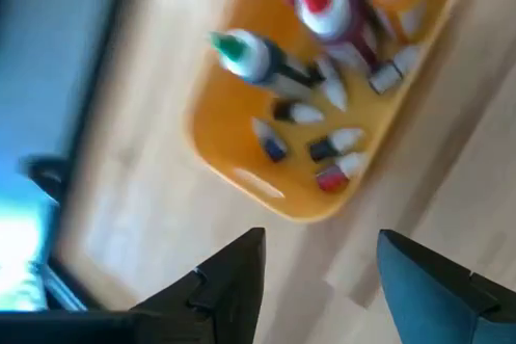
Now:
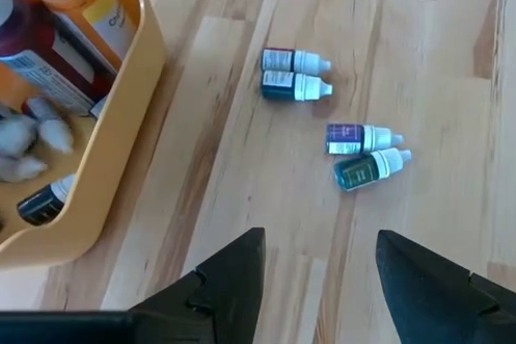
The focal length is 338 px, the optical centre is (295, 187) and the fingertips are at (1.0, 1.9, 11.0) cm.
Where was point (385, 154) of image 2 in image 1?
out of view
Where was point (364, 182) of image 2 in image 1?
out of view
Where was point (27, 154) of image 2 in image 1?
[310, 102]
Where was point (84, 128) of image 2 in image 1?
[355, 87]
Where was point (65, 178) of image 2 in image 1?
[339, 130]
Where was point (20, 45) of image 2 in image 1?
[344, 41]
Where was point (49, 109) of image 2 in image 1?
[333, 70]
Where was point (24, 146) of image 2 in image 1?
[312, 99]
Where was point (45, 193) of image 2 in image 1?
[324, 141]
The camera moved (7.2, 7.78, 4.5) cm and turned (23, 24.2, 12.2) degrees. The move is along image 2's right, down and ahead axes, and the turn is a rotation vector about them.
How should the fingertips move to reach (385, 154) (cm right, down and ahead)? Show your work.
Match in image 1: out of view, so can't triangulate
Estimated depth ≈ 20.7 cm
Right of the camera = (x − centre x) × depth / focal length = (385 − 295) × 20.7 / 338 = 5.5 cm
Down from the camera = (y − centre y) × depth / focal length = (154 − 187) × 20.7 / 338 = -2.0 cm
From the fingertips = (right, down, depth) − fingertips = (5.5, -2.0, 20.7) − (1.0, 1.9, 11.0) = (4.5, -3.9, 9.7) cm
Between the fingers? no
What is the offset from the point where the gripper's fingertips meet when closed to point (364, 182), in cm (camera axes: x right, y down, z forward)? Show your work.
Match in image 1: out of view, so can't triangulate
Estimated depth ≈ 20.6 cm
Right of the camera = (x − centre x) × depth / focal length = (364 − 295) × 20.6 / 338 = 4.2 cm
Down from the camera = (y − centre y) × depth / focal length = (182 − 187) × 20.6 / 338 = -0.3 cm
From the fingertips = (right, down, depth) − fingertips = (4.2, -0.3, 20.6) − (1.0, 1.9, 11.0) = (3.2, -2.2, 9.6) cm
Between the fingers? no
